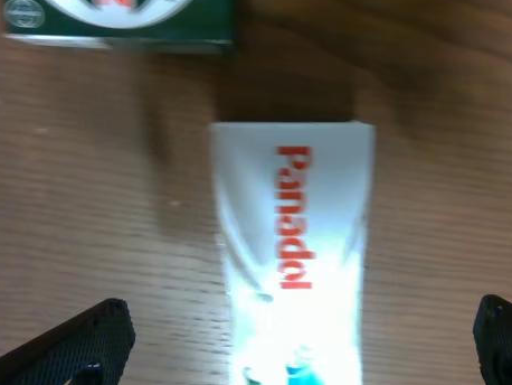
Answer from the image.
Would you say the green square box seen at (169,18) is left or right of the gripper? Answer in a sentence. I'd say left.
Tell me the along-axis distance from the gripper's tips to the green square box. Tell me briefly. Roughly 0.043 m.
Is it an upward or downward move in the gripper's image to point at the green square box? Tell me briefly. Up in the wrist-cam view.
